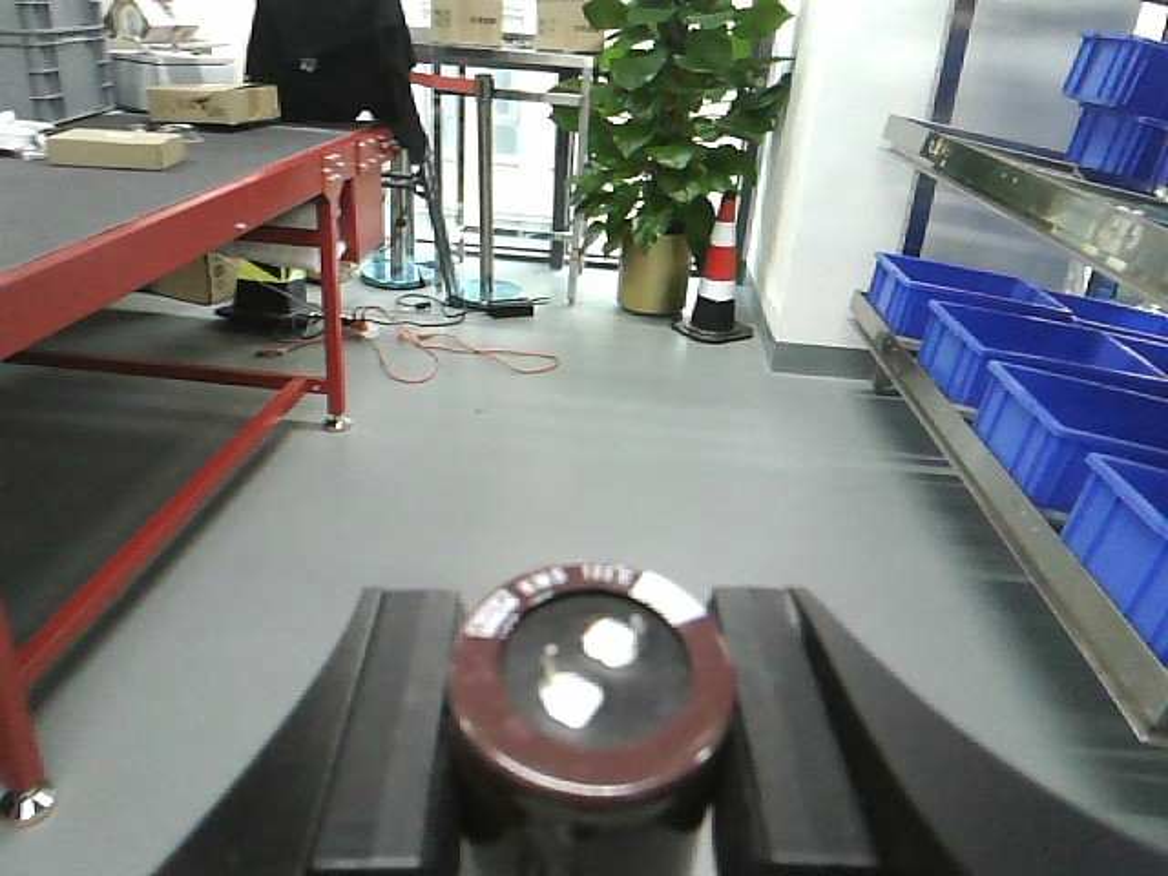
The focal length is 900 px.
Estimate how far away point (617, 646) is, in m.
0.096
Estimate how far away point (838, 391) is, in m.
2.929
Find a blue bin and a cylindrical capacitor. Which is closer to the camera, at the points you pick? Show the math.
Blue bin: at (906, 281), depth ≈ 251.7 cm
Cylindrical capacitor: at (590, 683), depth ≈ 9.2 cm
Depths: 9.2 < 251.7
Closer: cylindrical capacitor
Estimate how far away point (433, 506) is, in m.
2.135
